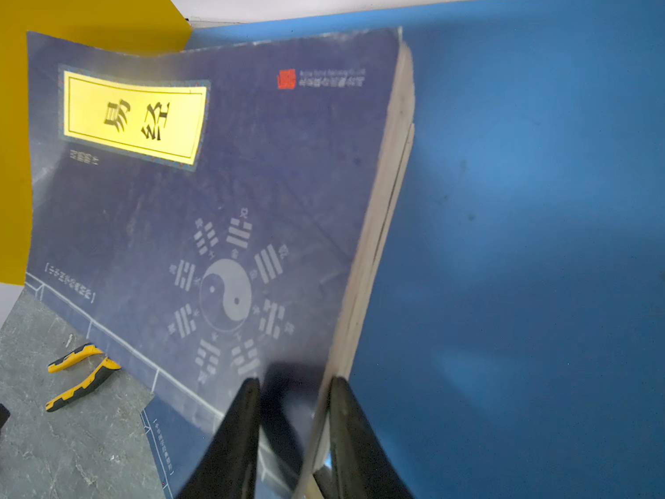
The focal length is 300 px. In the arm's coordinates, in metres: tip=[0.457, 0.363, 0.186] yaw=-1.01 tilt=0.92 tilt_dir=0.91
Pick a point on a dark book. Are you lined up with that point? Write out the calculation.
Dark book: at (219, 164)
Where the gripper would land if lowered straight down: (288, 394)
Error right in the image ≈ -0.019 m
Error up in the image ≈ 0.073 m
Image right, in the arm's axes = (cos(yaw), sin(yaw)) = (cos(-1.01), sin(-1.01)) = (0.532, -0.847)
Image up, in the arm's axes = (-sin(yaw), cos(yaw)) = (0.847, 0.532)
Move = error right × image right + error up × image up = -0.019 × (0.532, -0.847) + 0.073 × (0.847, 0.532) = (0.052, 0.055) m
New position = tip + move = (0.457, 0.363) + (0.052, 0.055) = (0.509, 0.418) m
Length of the move = √(0.052² + 0.055²) = 0.076 m
Lined up (within 0.02 m)? 0.076 ≥ 0.02, so no
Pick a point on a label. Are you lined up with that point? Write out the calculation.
Label: at (145, 120)
Where the gripper would land if lowered straight down: (288, 394)
Error right in the image ≈ -0.055 m
Error up in the image ≈ 0.100 m
Image right, in the arm's axes = (cos(yaw), sin(yaw)) = (cos(-1.01), sin(-1.01)) = (0.532, -0.847)
Image up, in the arm's axes = (-sin(yaw), cos(yaw)) = (0.847, 0.532)
Move = error right × image right + error up × image up = -0.055 × (0.532, -0.847) + 0.100 × (0.847, 0.532) = (0.055, 0.100) m
New position = tip + move = (0.457, 0.363) + (0.055, 0.100) = (0.512, 0.463) m
Length of the move = √(0.055² + 0.100²) = 0.114 m
Lined up (within 0.02 m)? 0.114 ≥ 0.02, so no
